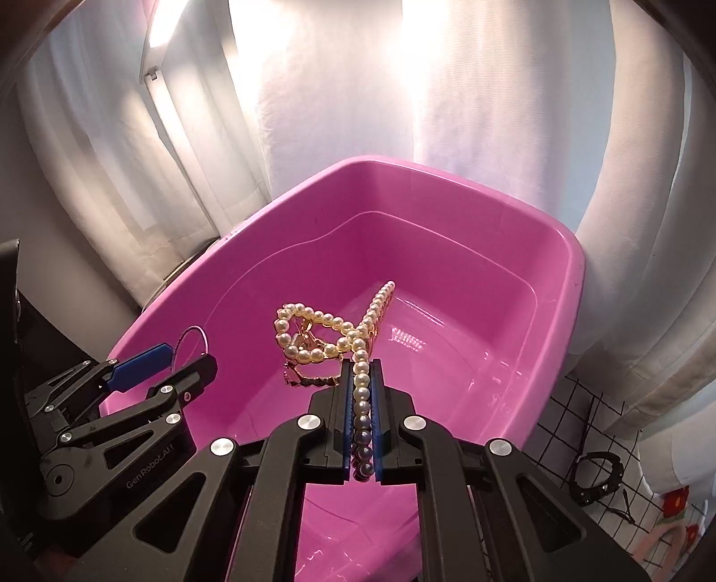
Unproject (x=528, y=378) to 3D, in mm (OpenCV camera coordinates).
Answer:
(83, 36, 115)

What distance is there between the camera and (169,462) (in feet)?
0.244

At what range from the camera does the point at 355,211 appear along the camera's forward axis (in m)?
0.296

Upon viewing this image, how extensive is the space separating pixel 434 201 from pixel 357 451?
0.743ft

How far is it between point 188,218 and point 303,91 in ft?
1.133

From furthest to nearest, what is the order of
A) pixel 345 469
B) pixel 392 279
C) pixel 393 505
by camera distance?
pixel 392 279 > pixel 393 505 > pixel 345 469

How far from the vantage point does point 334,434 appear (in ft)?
0.249

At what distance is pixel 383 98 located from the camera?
24.5 centimetres

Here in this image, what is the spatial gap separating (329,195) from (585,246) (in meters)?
0.241

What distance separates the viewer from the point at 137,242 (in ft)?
1.374

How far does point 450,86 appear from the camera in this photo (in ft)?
0.515

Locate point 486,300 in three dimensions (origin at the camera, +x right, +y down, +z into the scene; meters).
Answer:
(0.132, -0.006, 0.268)

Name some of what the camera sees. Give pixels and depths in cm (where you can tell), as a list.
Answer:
- black bracelet [595,477]
- bangle [190,340]
- tub [573,286]: 13.4 cm

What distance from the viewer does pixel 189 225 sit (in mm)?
447

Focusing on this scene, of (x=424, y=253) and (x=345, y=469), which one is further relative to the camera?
(x=424, y=253)

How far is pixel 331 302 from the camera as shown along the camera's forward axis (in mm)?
348

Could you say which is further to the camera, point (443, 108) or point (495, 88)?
point (443, 108)

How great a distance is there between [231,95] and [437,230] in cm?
45.9
